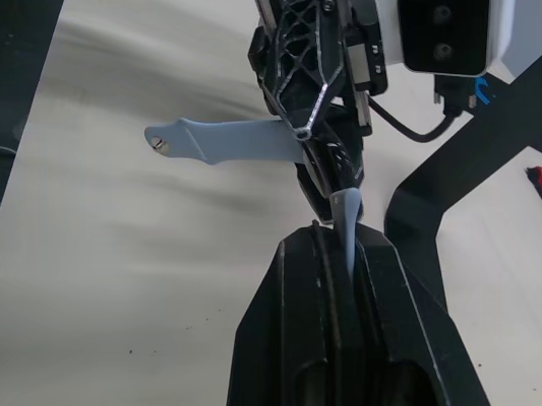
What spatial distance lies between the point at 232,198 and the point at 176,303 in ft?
0.272

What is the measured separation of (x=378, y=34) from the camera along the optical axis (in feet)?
0.568

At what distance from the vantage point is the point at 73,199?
21.4 centimetres

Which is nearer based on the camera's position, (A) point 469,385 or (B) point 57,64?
(A) point 469,385

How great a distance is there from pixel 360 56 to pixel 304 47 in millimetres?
47

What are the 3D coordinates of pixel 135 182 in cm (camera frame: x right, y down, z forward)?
(-8.0, -1.2, 23.8)

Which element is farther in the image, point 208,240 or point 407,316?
point 208,240

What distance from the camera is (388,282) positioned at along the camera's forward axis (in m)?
0.068

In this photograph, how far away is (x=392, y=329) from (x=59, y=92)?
26.3 cm

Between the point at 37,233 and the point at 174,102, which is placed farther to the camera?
the point at 174,102

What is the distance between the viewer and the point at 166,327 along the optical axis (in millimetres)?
194

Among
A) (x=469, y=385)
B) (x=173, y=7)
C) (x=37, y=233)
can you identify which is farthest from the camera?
(x=173, y=7)

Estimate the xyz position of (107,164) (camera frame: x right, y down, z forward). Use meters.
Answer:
(-0.096, -0.022, 0.237)

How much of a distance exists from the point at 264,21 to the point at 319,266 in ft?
0.499

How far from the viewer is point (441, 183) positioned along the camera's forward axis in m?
0.322

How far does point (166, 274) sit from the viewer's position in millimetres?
211

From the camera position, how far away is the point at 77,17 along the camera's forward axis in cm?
30.5

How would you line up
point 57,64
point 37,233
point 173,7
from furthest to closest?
point 173,7, point 57,64, point 37,233

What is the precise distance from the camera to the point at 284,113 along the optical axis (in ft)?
0.397

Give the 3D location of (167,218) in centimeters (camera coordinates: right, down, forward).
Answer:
(-6.0, 0.9, 23.2)

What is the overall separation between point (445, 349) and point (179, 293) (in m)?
0.167

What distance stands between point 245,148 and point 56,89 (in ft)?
0.587

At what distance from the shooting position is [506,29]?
0.538 feet
